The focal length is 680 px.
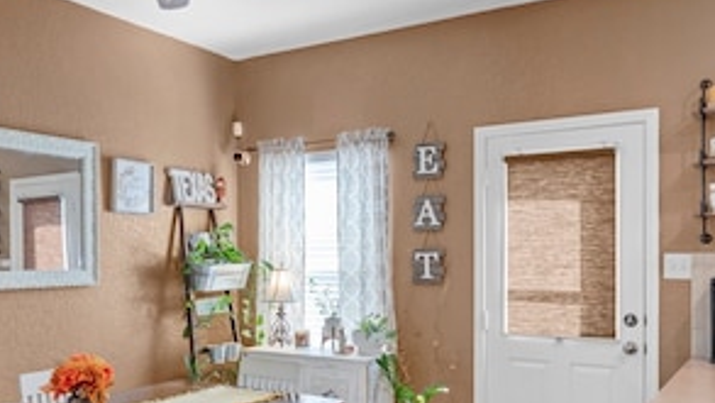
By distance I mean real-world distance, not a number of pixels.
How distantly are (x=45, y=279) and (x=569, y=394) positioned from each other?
278cm

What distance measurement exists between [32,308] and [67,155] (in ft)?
2.69

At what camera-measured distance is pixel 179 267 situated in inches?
166

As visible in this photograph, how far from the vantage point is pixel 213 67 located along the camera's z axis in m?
4.66

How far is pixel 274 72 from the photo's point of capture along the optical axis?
184 inches

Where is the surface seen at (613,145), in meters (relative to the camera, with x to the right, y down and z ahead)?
(1.28, -0.27, 3.54)

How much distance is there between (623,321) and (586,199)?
65 centimetres

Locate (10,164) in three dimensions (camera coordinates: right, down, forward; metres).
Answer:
(-1.71, -0.17, 3.33)

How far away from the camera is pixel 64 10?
3664mm

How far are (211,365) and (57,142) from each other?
5.42 ft

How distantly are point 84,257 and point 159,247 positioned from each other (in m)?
0.56

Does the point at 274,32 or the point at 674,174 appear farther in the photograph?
the point at 274,32

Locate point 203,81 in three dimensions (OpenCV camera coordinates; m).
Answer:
(-1.02, -0.77, 4.56)

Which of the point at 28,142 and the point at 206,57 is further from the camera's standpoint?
the point at 206,57

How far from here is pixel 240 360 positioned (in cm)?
426

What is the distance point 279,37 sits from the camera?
14.5 feet

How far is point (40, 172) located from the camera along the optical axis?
3460 millimetres

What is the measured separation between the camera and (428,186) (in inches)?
161

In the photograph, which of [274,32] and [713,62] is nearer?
[713,62]

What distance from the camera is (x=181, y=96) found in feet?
14.4

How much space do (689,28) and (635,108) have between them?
0.43 meters
